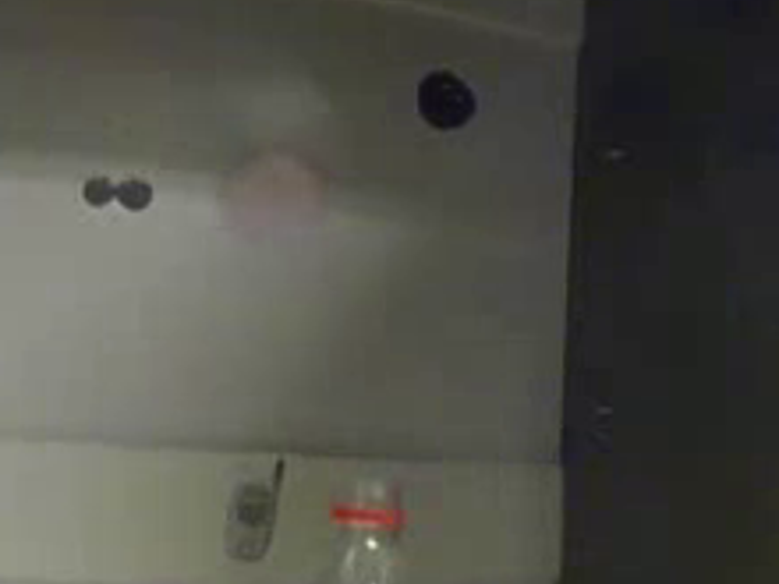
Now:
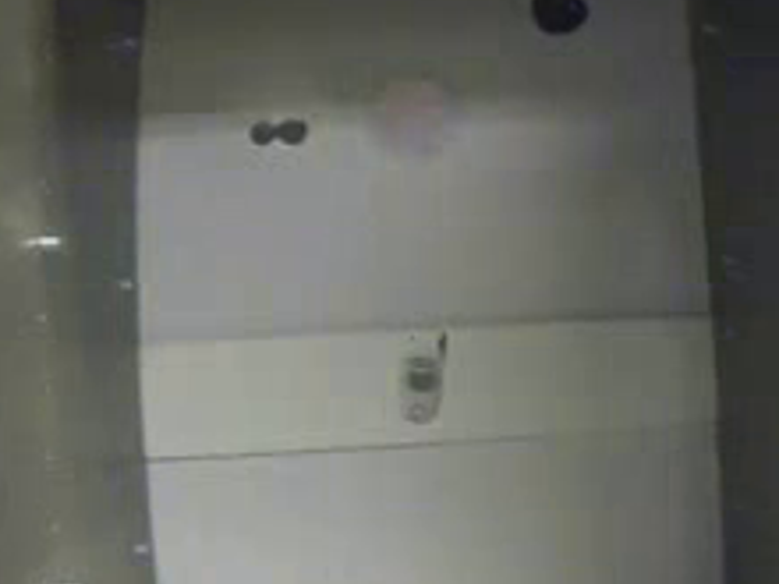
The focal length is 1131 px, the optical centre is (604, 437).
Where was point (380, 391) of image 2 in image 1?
[205, 519]
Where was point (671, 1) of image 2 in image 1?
[560, 113]
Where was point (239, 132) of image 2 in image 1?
[71, 183]
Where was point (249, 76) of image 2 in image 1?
[94, 116]
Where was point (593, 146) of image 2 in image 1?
[461, 263]
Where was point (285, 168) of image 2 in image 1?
[117, 235]
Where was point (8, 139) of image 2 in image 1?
out of view
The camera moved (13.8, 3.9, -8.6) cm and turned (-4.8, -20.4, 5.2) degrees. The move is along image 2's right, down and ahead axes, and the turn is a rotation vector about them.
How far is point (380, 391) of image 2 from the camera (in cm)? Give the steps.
In image 1: (205, 519)
Lens distortion: too large to triangulate
Estimated depth ≈ 68.3 cm
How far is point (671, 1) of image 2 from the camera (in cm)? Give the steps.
In image 1: (560, 113)
Lens distortion: too large to triangulate
Estimated depth ≈ 71.3 cm
